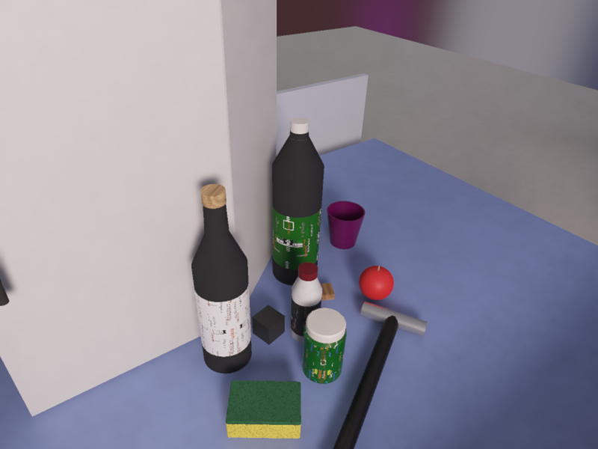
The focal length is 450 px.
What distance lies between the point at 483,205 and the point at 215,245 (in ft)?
2.588

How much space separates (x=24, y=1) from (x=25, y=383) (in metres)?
0.458

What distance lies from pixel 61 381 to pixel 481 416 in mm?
588

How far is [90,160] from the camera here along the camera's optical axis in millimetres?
495

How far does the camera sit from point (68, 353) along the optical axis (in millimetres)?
599

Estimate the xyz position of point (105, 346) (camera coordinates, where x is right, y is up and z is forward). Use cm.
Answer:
(-27.3, -17.2, 63.1)

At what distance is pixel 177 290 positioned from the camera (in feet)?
2.171

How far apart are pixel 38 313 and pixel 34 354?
65 mm

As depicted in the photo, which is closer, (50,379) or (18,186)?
(18,186)

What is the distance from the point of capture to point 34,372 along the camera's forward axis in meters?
0.581

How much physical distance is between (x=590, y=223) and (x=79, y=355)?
8.210 ft

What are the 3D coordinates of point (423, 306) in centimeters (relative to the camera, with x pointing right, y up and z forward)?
(22.7, -14.9, 81.6)

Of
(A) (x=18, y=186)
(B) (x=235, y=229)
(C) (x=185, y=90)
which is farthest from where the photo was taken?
(B) (x=235, y=229)

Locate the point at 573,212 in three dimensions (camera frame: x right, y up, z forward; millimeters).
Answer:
(1477, 62, 2406)

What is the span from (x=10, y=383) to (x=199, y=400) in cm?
28.3

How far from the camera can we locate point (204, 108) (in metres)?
0.547

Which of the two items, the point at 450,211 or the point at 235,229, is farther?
the point at 450,211

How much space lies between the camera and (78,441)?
58.9 cm

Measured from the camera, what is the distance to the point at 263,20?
25.28 inches

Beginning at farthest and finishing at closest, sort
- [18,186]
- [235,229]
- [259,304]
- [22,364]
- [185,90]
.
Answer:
[259,304], [235,229], [22,364], [185,90], [18,186]

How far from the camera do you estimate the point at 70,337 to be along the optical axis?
1.932 ft

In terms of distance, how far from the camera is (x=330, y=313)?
0.648 m
